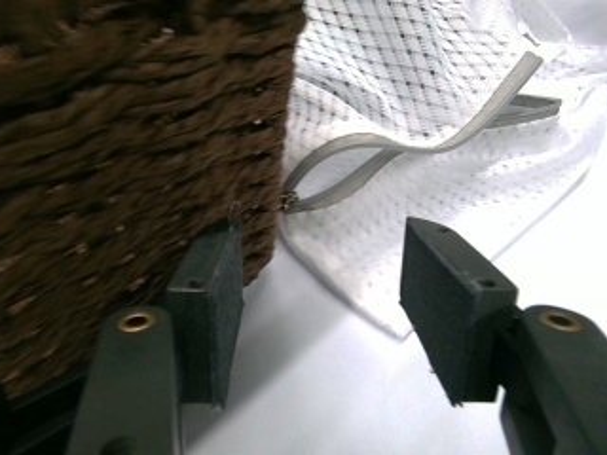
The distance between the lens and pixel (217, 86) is 9 cm.
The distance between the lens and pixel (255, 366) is 14 cm.
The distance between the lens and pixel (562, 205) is 21 cm.
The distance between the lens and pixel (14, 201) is 7 cm.
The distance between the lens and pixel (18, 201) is 7 cm.
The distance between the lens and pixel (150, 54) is 8 cm.
